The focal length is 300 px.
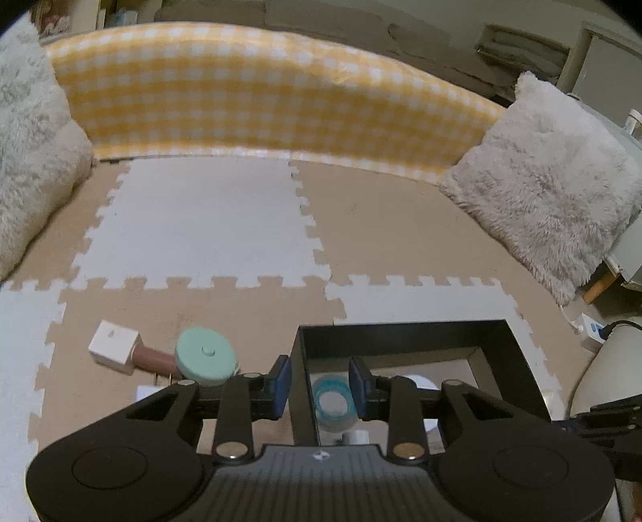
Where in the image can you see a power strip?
(592, 327)

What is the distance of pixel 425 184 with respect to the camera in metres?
0.578

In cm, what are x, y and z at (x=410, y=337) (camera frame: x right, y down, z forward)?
(7.2, 3.6, 23.0)

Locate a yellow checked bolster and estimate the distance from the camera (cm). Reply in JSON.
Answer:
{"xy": [261, 100], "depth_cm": 39.1}

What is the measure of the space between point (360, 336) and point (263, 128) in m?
0.402

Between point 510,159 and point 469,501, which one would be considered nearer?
point 469,501

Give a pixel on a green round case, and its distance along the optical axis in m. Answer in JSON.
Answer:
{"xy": [206, 356], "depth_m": 0.210}

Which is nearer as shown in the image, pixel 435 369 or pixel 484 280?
pixel 435 369

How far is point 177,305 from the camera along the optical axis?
25.8 centimetres

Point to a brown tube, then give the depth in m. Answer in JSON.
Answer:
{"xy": [155, 357], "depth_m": 0.203}

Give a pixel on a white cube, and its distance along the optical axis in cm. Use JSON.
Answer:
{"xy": [114, 345], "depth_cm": 19.4}

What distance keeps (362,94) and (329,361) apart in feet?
1.349

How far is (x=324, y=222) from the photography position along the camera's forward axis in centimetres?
39.3

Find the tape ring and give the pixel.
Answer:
(333,402)

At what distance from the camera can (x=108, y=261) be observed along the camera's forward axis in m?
0.267

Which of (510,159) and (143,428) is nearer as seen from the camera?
(143,428)

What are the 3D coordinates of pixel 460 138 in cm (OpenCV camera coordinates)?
(28.4, -31.1, 49.8)

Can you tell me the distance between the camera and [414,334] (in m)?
0.227

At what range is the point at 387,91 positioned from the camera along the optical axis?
1.308ft

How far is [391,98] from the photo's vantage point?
0.412 meters

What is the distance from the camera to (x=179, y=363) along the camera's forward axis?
0.647 ft

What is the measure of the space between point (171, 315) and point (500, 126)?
0.643 metres

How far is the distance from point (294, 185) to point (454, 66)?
5.450 feet
